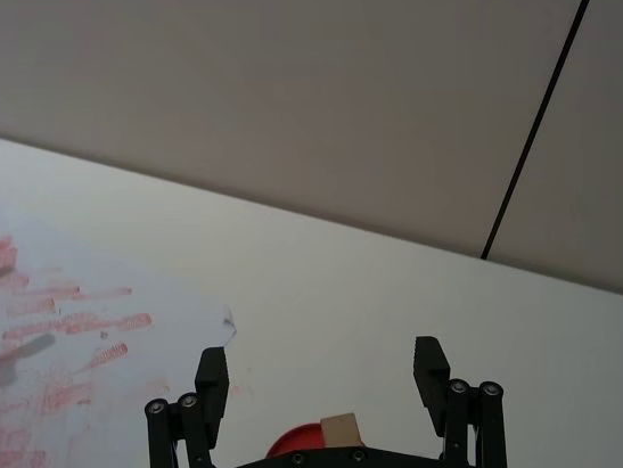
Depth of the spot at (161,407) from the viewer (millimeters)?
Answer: Roughly 146mm.
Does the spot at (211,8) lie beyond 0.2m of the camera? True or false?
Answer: True.
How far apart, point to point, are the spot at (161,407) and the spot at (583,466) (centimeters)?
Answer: Roughly 25.4cm.
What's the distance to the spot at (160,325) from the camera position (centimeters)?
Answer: Roughly 30.9cm.
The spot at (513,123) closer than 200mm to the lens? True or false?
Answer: False.
